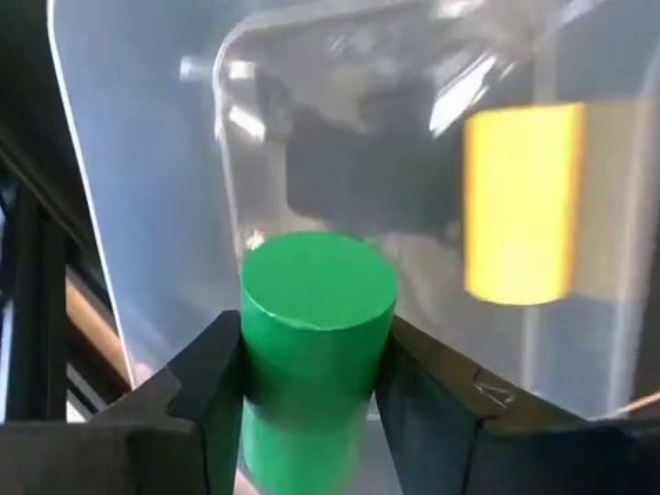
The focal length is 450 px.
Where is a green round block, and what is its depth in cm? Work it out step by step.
Location: (316, 297)
Edge pixels: (248, 363), (377, 363)
Apparent size = 377 - 248 = 129 px
Physical size ~ 2.4 cm
Depth = focal length * physical size / apparent size = 450 * 2.4 / 129 = 8.4 cm
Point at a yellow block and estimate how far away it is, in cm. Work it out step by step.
Location: (524, 204)
Edge pixels: (525, 107), (525, 305)
Apparent size = 305 - 107 = 198 px
Physical size ~ 6.1 cm
Depth = focal length * physical size / apparent size = 450 * 6.1 / 198 = 13.9 cm
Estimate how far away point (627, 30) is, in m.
0.14
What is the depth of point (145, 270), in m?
0.21
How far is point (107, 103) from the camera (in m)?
0.20
